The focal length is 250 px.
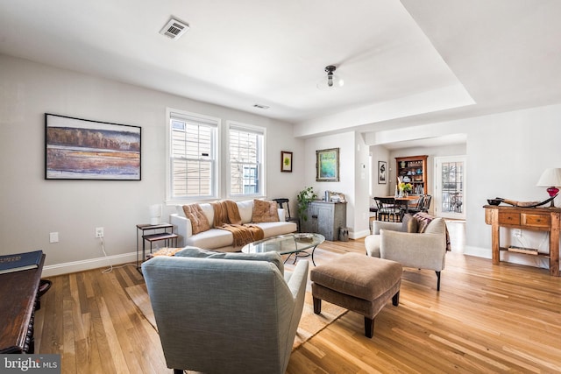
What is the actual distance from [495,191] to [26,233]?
6.37 m

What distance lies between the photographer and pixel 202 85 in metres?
3.55

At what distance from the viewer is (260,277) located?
1111mm

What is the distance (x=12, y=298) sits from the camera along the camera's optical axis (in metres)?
1.44

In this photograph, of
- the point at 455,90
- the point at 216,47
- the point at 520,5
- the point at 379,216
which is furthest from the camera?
the point at 379,216

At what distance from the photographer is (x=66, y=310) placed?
2.27 meters

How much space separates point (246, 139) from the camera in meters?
5.00

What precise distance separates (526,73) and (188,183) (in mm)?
4501

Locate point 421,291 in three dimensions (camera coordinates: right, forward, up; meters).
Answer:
(1.50, 2.67, -1.12)

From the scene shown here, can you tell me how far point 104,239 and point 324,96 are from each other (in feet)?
12.6

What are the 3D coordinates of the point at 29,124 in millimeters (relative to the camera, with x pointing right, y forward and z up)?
(-2932, 2910, 727)

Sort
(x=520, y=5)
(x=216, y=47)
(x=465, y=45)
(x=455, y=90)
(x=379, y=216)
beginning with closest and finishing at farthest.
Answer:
(x=520, y=5)
(x=465, y=45)
(x=216, y=47)
(x=455, y=90)
(x=379, y=216)

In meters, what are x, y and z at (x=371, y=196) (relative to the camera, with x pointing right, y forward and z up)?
(3.07, 8.45, -0.33)

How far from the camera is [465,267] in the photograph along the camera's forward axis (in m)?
3.42

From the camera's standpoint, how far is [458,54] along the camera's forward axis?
215 cm

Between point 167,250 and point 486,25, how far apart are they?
3.16m

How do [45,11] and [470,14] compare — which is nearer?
[470,14]

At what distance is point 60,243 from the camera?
3102 millimetres

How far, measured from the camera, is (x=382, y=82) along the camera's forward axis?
11.2 ft

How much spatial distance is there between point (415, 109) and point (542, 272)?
275 centimetres

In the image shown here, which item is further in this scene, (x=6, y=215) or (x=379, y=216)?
(x=379, y=216)

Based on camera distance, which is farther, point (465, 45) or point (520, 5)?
point (465, 45)

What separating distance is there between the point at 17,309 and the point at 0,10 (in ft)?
7.87
